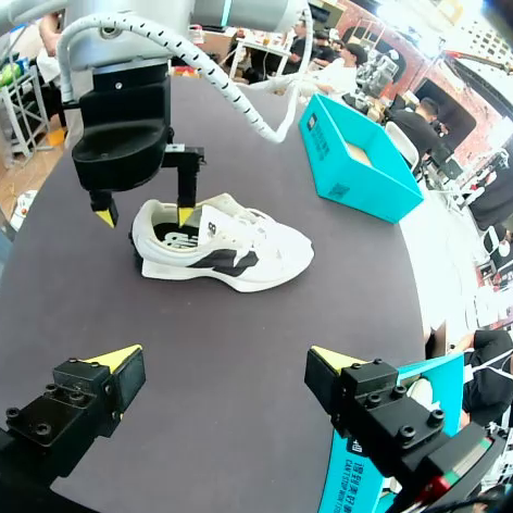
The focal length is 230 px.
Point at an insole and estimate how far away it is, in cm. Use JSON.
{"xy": [173, 236], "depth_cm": 33.4}
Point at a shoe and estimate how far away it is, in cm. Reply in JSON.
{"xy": [230, 244], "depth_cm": 29.3}
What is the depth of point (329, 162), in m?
0.456
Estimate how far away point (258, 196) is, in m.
0.461
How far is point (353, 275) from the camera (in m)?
0.435
